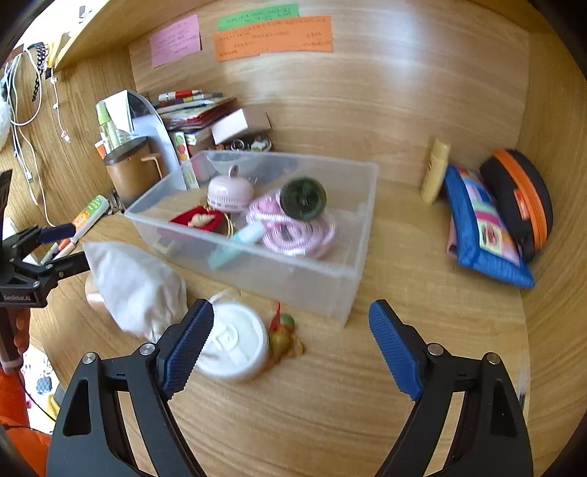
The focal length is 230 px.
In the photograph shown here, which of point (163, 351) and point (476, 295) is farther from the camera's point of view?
point (476, 295)

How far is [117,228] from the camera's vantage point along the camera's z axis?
0.31 m

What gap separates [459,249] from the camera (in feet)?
0.61

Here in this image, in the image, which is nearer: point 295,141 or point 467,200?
point 467,200

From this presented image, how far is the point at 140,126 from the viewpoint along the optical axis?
0.29 metres

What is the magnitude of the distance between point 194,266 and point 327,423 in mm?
200

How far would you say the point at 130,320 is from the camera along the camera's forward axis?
138mm

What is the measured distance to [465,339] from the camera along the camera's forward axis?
0.16 metres

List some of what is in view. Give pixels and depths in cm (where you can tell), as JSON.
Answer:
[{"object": "pink round gadget", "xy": [229, 193], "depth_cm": 26.7}, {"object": "pale teal tube", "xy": [240, 239]}, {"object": "red pouch", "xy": [214, 224], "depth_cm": 26.3}, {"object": "small red-and-green charm", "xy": [281, 336], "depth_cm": 17.0}, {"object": "white round lid", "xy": [235, 341], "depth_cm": 15.5}, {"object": "dark green bottle", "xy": [303, 198], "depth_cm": 19.6}]

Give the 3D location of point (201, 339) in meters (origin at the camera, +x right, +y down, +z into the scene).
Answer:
(-0.040, 0.043, 0.090)

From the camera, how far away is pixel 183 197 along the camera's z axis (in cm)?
32.9

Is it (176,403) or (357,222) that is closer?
(176,403)

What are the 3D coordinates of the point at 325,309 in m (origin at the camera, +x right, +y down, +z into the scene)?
(0.030, 0.055, 0.185)

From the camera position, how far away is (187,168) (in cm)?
29.6

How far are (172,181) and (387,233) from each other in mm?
294

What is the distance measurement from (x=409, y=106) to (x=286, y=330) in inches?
13.26

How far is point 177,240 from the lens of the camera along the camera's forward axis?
0.20 m

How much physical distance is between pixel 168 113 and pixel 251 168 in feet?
0.60
